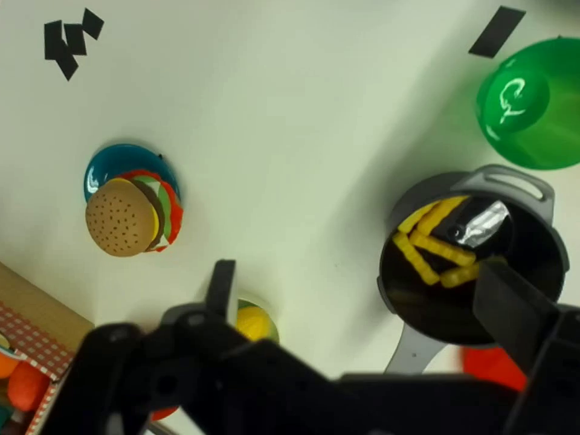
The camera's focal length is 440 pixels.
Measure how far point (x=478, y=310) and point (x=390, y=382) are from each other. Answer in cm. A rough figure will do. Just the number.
8
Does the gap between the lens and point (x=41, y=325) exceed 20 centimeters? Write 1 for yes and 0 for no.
1
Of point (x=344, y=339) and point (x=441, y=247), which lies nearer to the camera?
point (x=441, y=247)
